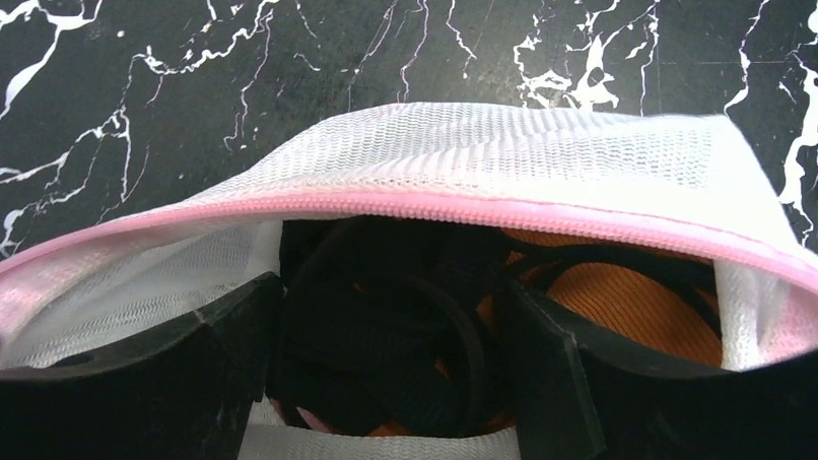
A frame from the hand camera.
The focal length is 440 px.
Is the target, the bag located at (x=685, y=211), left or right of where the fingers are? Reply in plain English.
Right, no doubt.
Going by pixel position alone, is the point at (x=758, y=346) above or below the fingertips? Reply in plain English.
In the image, the point at (x=758, y=346) is below the fingertips.
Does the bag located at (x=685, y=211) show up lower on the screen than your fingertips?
No.
